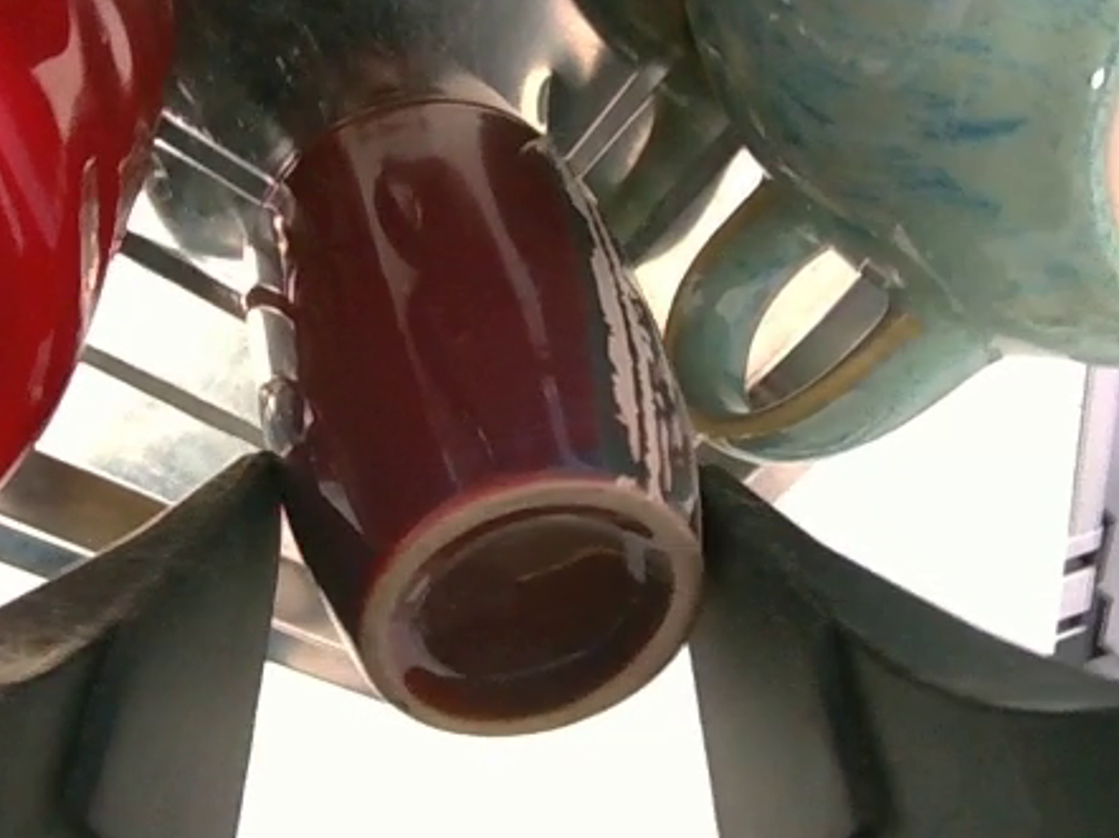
For the base-up red mug at (474,421), the width is 51 mm.
The object referred to as the base-up red mug at (474,421) is roughly 90 mm long.
